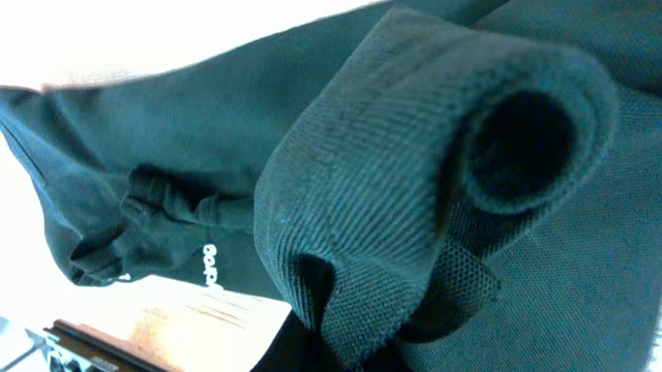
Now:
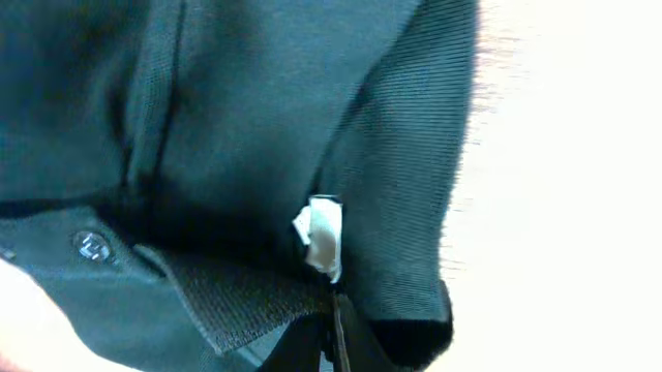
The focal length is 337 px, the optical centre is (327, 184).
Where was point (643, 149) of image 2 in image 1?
out of view
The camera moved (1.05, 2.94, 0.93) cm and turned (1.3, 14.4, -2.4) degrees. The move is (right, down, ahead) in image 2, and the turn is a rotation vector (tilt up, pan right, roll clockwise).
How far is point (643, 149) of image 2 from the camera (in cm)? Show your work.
Same point in image 1: out of view, so can't triangulate
Depth ~ 13.4 cm
